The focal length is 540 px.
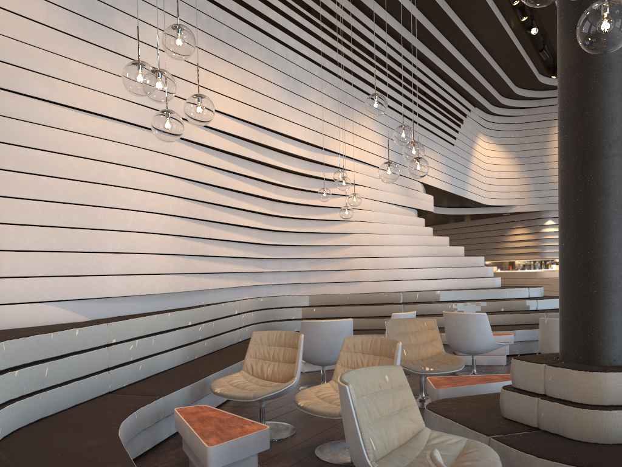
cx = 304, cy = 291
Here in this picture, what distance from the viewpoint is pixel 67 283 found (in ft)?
13.1

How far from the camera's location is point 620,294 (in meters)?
2.85

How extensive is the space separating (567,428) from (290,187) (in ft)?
16.2

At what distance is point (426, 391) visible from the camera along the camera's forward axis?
550cm

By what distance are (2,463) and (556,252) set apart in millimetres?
15210

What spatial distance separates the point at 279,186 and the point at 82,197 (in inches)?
122

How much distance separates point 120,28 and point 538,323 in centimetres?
675

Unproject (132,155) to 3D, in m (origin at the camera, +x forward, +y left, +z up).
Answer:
(4.49, 1.44, 1.14)

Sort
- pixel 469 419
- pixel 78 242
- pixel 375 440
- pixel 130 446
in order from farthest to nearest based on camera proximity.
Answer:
pixel 78 242 → pixel 130 446 → pixel 469 419 → pixel 375 440

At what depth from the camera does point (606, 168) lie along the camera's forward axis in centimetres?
282

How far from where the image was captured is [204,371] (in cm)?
482

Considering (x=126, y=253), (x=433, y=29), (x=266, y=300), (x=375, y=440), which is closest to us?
(x=375, y=440)

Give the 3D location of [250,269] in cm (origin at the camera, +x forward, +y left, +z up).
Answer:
(684, 69, 28)

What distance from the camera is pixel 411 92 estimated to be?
32.5 feet

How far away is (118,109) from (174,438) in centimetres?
266

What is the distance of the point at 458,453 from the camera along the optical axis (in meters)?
2.56

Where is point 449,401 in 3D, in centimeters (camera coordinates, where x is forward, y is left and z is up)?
(362, -98, -74)

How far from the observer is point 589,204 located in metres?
2.86

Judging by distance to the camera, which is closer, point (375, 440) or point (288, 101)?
point (375, 440)

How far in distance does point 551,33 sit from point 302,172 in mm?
7389

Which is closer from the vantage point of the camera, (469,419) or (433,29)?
(469,419)

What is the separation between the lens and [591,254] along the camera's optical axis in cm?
287

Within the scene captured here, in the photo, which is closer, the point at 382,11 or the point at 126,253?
the point at 126,253
